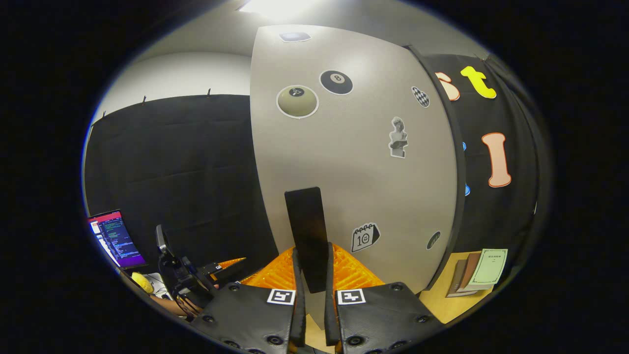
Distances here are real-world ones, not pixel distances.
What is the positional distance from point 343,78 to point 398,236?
0.859 feet

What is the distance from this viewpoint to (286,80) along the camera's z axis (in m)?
0.144

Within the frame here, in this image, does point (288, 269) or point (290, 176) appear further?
point (290, 176)

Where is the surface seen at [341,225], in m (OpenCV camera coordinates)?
(0.029, 0.058, 0.170)

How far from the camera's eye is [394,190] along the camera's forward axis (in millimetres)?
187

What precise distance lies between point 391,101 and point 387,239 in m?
0.225

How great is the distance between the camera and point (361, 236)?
6.99 inches

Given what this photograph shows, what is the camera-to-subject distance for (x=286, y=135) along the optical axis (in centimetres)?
15.0

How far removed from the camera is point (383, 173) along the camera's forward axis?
18.0 cm

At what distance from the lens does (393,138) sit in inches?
7.21

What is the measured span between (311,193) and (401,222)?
5.96 inches

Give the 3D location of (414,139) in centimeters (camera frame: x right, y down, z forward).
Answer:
(14.8, -7.0, 19.5)

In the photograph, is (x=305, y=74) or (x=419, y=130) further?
(x=419, y=130)

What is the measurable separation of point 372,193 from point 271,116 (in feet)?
0.489

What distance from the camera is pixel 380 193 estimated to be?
18.0 cm

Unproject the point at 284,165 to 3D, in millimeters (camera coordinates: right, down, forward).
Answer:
(-31, -16, 150)

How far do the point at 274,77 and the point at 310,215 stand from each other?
6.85 inches

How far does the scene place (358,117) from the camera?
0.556 feet

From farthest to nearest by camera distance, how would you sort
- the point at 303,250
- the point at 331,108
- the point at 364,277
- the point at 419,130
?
the point at 419,130 > the point at 331,108 > the point at 303,250 > the point at 364,277

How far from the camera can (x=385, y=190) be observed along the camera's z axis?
7.16 inches

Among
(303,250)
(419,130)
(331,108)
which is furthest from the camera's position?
(419,130)

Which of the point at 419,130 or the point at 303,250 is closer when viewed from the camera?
the point at 303,250

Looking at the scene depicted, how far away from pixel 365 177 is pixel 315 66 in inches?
6.91
